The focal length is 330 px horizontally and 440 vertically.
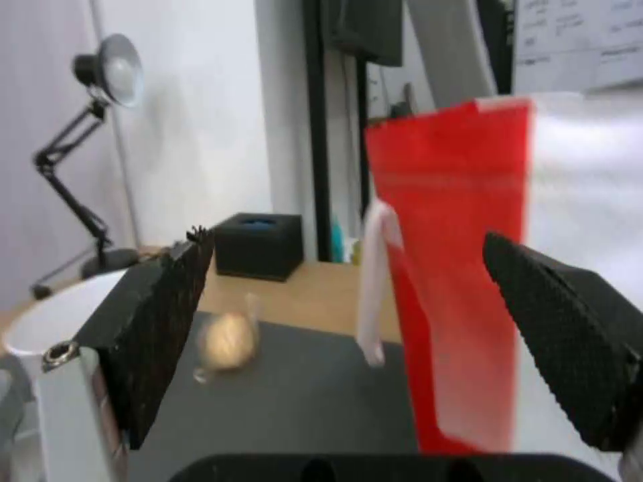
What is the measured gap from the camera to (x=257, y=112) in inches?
33.43

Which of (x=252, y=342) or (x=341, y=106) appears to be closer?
(x=252, y=342)

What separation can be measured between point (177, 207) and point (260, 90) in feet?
1.34

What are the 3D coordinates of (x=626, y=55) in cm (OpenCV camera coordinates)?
(187.9, -85.8, 200.3)

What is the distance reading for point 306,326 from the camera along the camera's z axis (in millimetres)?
617

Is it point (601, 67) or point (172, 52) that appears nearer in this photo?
point (172, 52)

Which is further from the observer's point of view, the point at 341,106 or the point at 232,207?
the point at 341,106

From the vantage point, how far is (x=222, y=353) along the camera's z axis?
51.2 centimetres

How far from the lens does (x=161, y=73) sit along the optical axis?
0.93 metres

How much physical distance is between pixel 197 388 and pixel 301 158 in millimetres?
647

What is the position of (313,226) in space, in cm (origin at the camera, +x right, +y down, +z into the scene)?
(-3.3, -3.6, 110.9)

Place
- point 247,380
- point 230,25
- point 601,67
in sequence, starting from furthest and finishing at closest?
point 601,67 > point 230,25 > point 247,380

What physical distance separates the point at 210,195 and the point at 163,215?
0.21m

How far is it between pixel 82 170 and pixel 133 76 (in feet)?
1.27

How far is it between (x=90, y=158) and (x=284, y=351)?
0.88 m

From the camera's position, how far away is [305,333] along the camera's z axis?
599 millimetres

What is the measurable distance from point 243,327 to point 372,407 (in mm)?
224

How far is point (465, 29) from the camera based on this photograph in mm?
1415

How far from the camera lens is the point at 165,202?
3.400 ft

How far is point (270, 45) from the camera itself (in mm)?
852

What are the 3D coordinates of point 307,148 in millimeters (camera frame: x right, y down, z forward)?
(-48, -223, 1056)

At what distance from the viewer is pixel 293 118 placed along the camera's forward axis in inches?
38.32

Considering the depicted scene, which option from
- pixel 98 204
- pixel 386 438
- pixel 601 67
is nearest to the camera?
pixel 386 438
